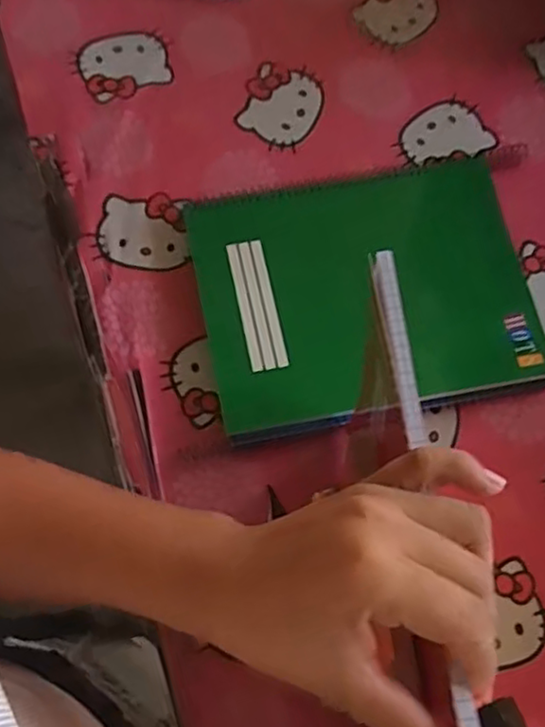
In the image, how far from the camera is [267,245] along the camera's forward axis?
54.4cm

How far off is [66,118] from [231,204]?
0.177 meters

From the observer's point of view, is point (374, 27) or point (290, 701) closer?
point (290, 701)

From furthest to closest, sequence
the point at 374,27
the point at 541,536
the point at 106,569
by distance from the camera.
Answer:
the point at 374,27
the point at 541,536
the point at 106,569

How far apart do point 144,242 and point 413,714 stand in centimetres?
44.0

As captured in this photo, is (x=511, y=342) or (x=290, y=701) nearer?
(x=290, y=701)

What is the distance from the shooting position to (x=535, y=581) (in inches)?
16.92

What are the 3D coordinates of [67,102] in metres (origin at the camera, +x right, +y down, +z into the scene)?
(-0.176, -0.215, 0.640)

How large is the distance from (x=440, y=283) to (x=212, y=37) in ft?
1.099

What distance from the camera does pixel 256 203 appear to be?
1.851 ft

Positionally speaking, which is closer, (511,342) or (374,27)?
(511,342)

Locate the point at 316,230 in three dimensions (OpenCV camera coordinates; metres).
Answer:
(0.035, -0.096, 0.541)

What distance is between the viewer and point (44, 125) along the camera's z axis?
0.625 meters

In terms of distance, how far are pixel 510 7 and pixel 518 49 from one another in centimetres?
5.1

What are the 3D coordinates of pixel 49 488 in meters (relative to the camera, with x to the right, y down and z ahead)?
(-0.100, 0.059, 0.296)

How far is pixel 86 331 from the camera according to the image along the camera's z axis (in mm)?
525

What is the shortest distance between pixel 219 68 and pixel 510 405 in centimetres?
40.0

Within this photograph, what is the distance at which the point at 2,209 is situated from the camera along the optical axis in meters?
1.858

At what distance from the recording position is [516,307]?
0.514 metres

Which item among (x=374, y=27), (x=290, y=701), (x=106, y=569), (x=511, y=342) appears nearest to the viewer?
(x=106, y=569)

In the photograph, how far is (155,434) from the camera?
485 millimetres

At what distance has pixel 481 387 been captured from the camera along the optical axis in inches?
19.06

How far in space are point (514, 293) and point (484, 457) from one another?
13.2 cm
